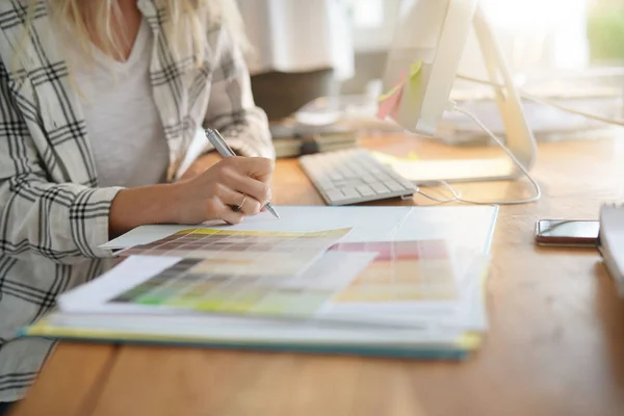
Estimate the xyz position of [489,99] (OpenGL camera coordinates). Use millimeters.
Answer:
(377, 231, -1258)

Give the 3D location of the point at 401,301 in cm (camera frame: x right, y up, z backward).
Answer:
(6, -6, -39)

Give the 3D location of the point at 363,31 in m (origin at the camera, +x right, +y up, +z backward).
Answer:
(0.17, 0.57, -1.90)

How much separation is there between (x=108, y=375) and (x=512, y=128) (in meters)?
0.72

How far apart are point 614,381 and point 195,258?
1.07 feet

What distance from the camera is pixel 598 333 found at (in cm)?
40

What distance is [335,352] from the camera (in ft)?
1.20

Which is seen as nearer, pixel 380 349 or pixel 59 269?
pixel 380 349

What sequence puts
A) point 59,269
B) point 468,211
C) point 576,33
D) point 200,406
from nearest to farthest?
point 200,406
point 468,211
point 59,269
point 576,33

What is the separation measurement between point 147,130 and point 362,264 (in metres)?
0.62

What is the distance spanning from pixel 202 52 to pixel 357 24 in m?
1.01

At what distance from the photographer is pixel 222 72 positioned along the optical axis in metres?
1.10

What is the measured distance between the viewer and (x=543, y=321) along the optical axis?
414 mm

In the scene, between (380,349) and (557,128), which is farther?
(557,128)

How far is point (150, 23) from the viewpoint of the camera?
0.94 meters

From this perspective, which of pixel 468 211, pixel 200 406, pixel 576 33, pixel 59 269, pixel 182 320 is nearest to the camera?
pixel 200 406

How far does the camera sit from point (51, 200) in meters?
0.69

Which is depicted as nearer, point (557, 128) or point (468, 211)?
point (468, 211)

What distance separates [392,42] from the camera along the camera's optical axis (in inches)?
43.2

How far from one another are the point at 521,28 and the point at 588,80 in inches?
8.1

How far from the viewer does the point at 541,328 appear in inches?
15.9

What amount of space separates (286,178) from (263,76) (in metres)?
0.57

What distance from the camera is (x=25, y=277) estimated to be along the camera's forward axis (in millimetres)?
825
